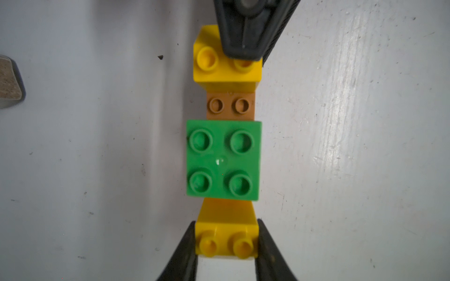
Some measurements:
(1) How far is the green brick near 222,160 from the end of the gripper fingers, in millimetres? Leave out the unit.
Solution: 42
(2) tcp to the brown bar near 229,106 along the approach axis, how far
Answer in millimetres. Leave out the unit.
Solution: 23
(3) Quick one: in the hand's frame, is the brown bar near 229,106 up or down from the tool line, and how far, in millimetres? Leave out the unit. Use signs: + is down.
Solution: -63
